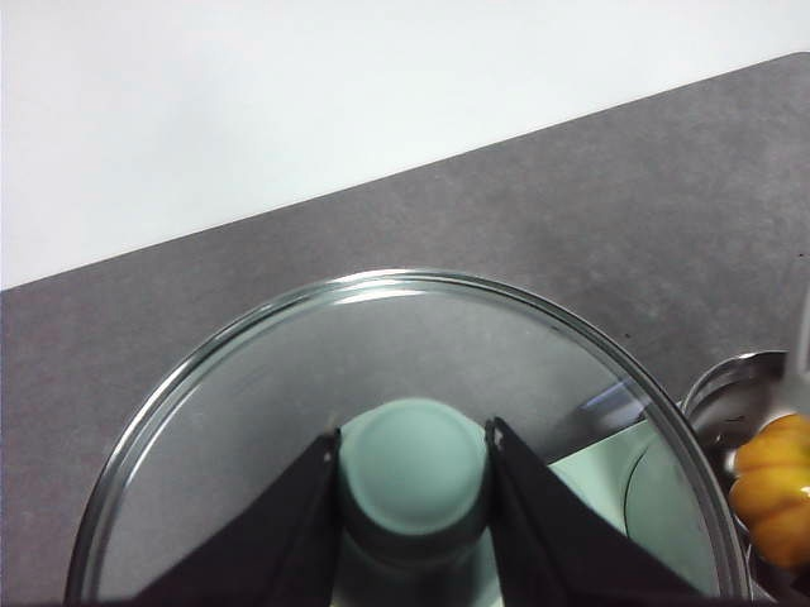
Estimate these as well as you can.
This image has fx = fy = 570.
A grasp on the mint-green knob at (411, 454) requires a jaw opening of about 2.6 centimeters.
